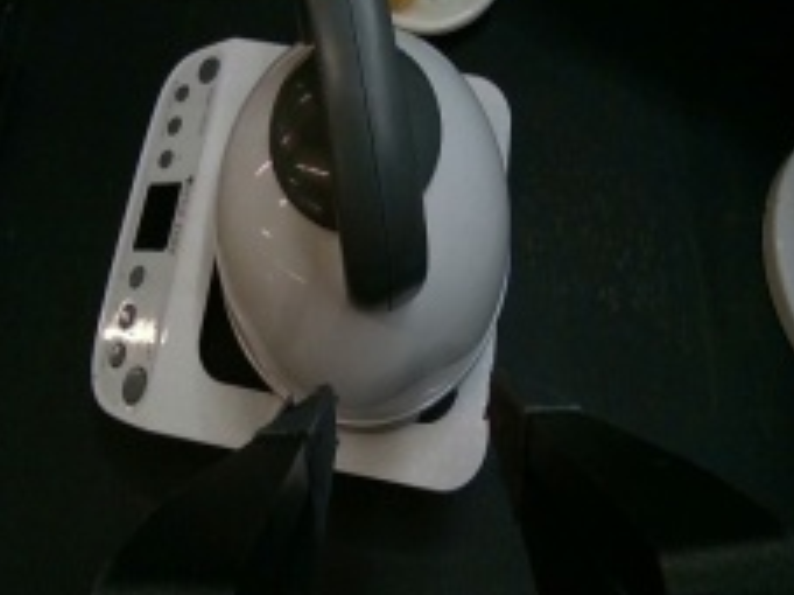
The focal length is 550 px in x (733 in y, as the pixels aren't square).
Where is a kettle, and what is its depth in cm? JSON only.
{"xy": [365, 201], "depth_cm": 13.5}
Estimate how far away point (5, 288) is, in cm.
27.7
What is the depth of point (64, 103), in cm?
30.8
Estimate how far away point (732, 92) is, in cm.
30.4
